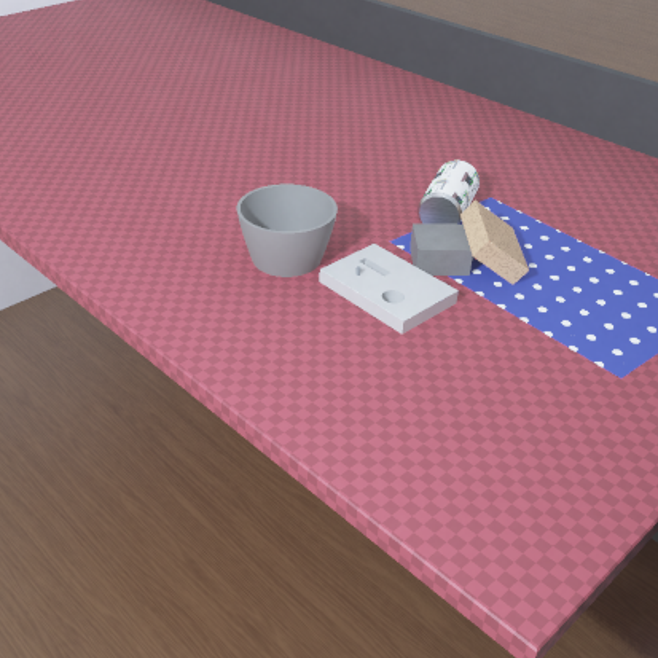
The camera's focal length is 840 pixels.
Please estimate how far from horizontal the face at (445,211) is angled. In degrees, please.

90 degrees

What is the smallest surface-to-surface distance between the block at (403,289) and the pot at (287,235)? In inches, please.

0.7 inches

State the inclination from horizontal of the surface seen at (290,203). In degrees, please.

77 degrees

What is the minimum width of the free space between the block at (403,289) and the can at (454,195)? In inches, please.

3.9 inches

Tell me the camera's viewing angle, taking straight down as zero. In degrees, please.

53 degrees

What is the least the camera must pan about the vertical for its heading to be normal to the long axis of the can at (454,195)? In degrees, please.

69 degrees

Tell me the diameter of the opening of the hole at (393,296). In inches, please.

1.2 inches

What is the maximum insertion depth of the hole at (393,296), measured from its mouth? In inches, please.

0.7 inches

